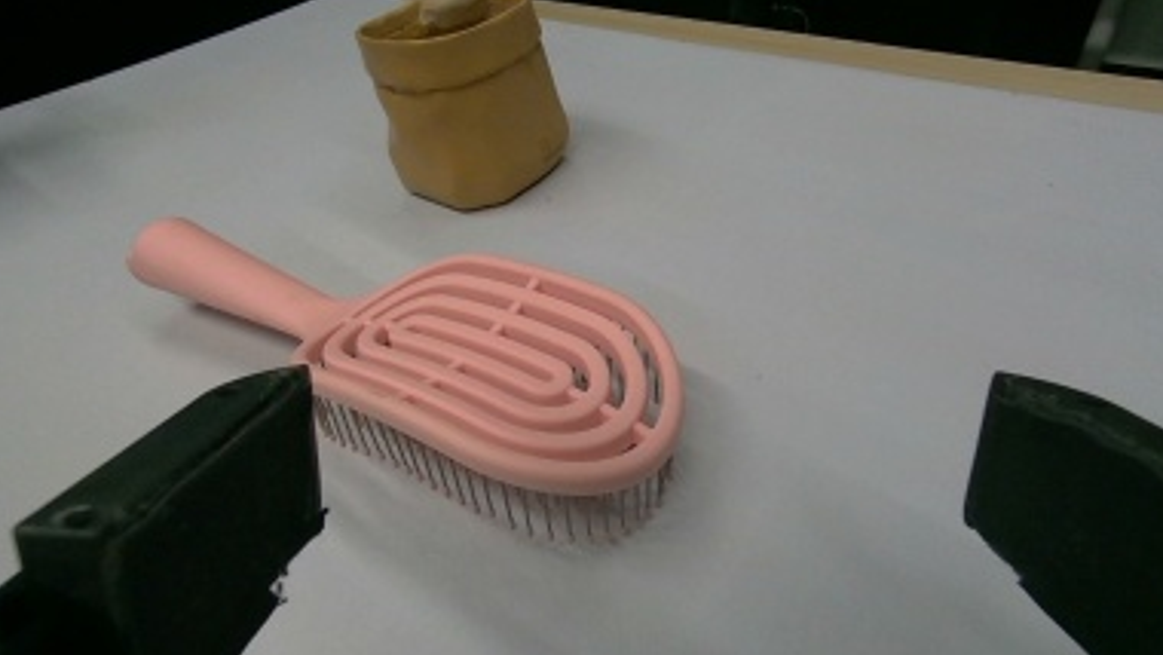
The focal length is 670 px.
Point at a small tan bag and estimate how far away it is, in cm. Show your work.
Position in the image: (463, 108)
Edges: (449, 35), (496, 203)
Span in the image = sqrt((496 - 449)**2 + (203 - 35)**2) = 174 px
Physical span ~ 7.3 cm
Distance = focal length * physical span / span in the image = 670 * 7.3 / 174 = 28.1 cm
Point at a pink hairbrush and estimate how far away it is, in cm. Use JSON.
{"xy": [469, 362], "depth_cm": 17.8}
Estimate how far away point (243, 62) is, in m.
0.511
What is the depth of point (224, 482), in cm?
6.7
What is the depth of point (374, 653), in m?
0.160
